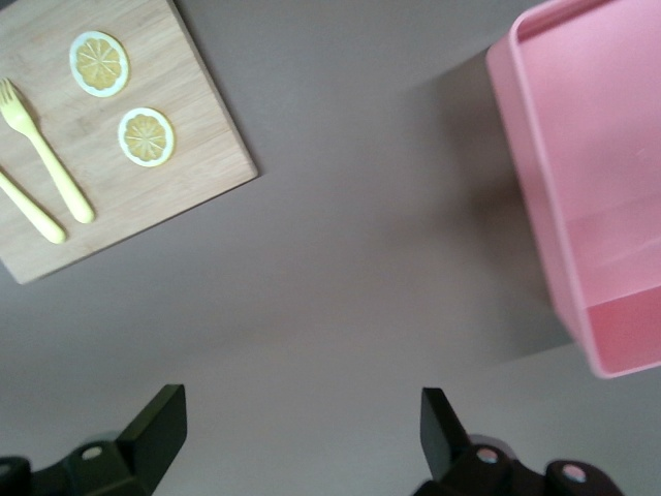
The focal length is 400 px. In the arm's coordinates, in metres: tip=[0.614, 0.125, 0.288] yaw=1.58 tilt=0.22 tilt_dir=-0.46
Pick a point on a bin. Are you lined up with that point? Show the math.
Bin: at (589, 185)
Spot straight below the gripper: (347, 222)
Gap right in the image ≈ 0.247 m
Gap up in the image ≈ 0.041 m
Image right, in the arm's axes = (cos(yaw), sin(yaw)) = (cos(1.58), sin(1.58)) = (-0.009, 1.000)
Image up, in the arm's axes = (-sin(yaw), cos(yaw)) = (-1.000, -0.009)
Move = gap right × image right + gap up × image up = 0.247 × (-0.009, 1.000) + 0.041 × (-1.000, -0.009) = (-0.043, 0.247) m
Goal = tip + move = (0.614, 0.125) + (-0.043, 0.247) = (0.571, 0.372) m
Distance to move = √((-0.043)² + 0.247²) = 0.251 m
Lined up (within 0.02 m)? 0.251 ≥ 0.02, so no
